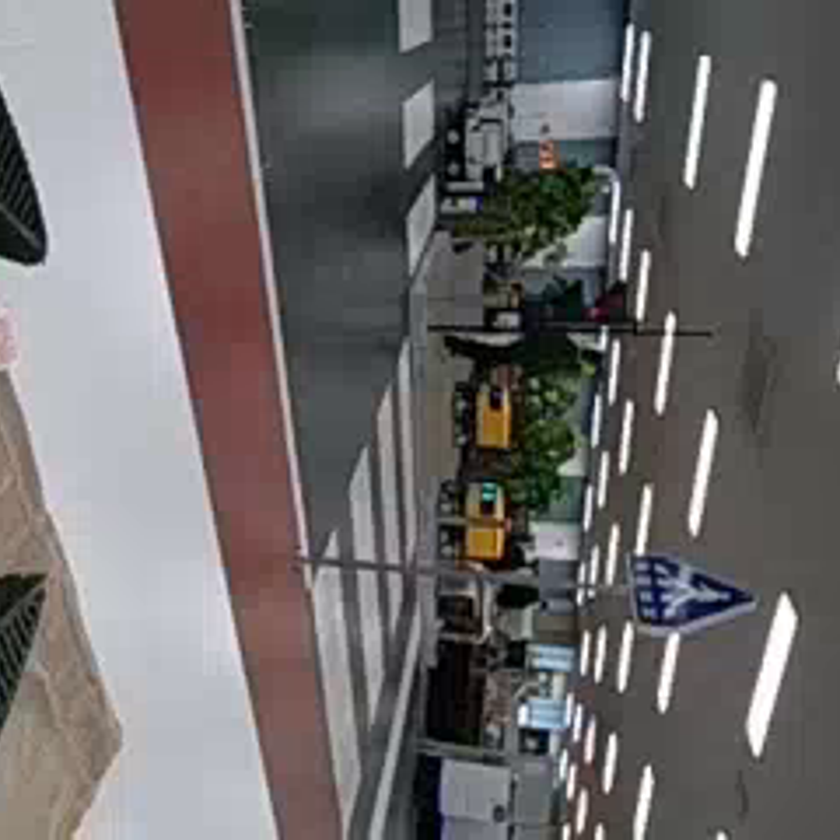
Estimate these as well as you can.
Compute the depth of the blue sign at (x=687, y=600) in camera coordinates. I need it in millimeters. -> Around 3174 millimeters.
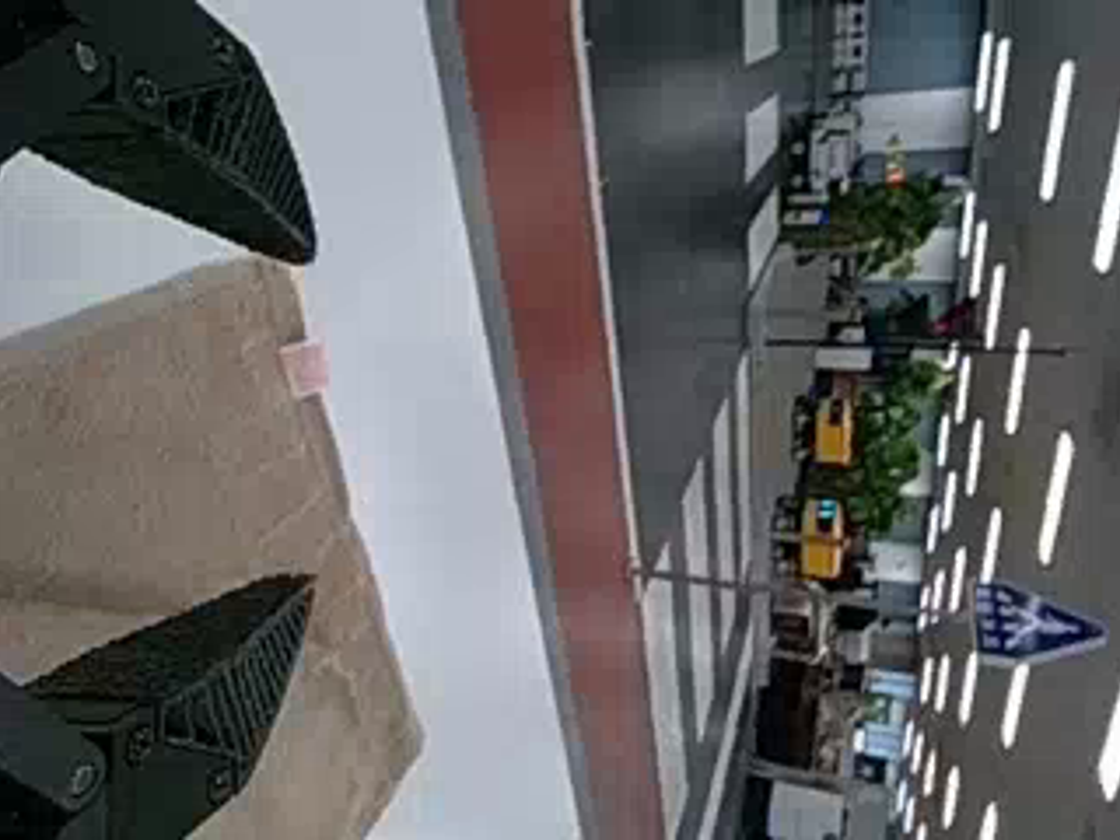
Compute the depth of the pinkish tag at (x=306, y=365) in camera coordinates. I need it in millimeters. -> Around 367 millimeters.
